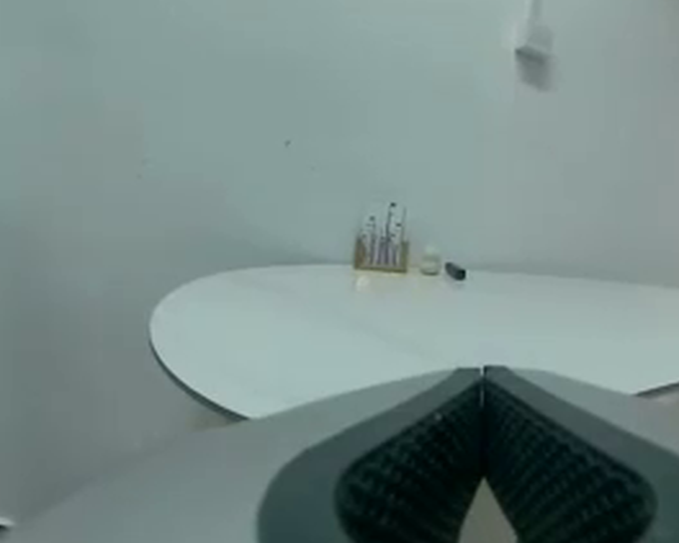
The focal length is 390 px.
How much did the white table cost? Can't tell from the photo.
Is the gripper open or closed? The gripper looks closed, with its fingertips together.
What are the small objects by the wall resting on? The white table.
I'm wondering how far pixel [453, 106] is from the table located at [497, 315]. No need to be exact. 47 cm.
